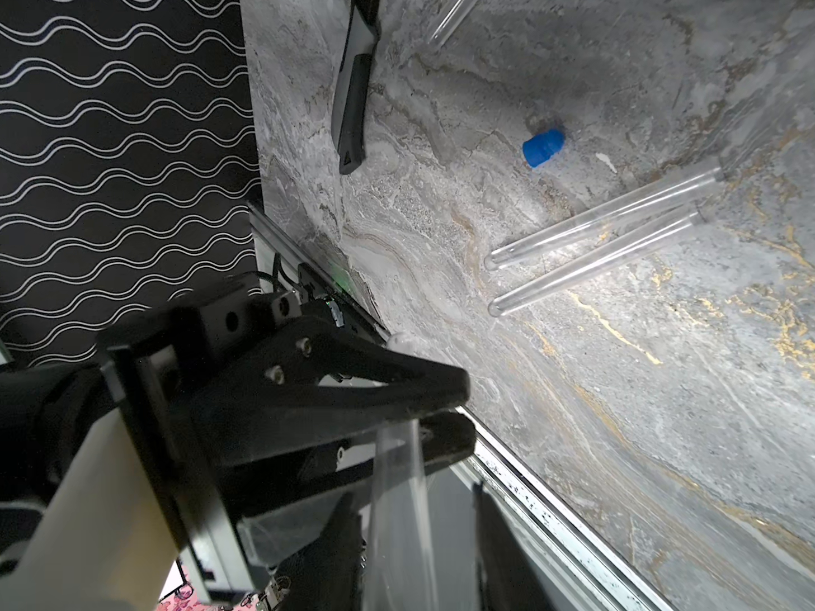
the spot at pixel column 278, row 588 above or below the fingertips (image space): below
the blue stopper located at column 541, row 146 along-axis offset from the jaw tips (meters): 0.177
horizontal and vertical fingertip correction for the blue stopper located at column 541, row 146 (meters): right: 0.069; up: 0.066
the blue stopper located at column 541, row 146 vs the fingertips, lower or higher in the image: higher
